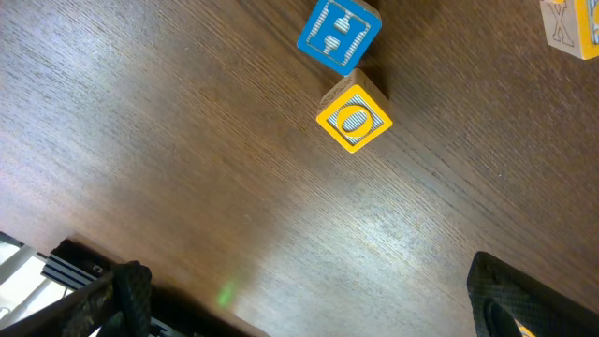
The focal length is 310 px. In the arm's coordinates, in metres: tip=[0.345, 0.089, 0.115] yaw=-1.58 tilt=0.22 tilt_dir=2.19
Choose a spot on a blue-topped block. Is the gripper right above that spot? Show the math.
Blue-topped block: pixel (343, 24)
Spot straight below the gripper: (328, 139)
Error right in the picture ~ 0.003 m
Error up in the picture ~ 0.060 m
Picture right, in the arm's axes = (cos(yaw), sin(yaw)) = (cos(-1.58), sin(-1.58)) = (-0.009, -1.000)
Picture up, in the arm's axes = (-sin(yaw), cos(yaw)) = (1.000, -0.009)
Move = error right * picture right + error up * picture up = 0.003 * (-0.009, -1.000) + 0.060 * (1.000, -0.009) = (0.060, -0.004) m
Target = tip + move = (0.345, 0.089) + (0.060, -0.004) = (0.405, 0.085) m
Distance to move = sqrt(0.060**2 + (-0.004)**2) = 0.060 m
Lined up (within 0.02 m)? 0.060 >= 0.02, so no
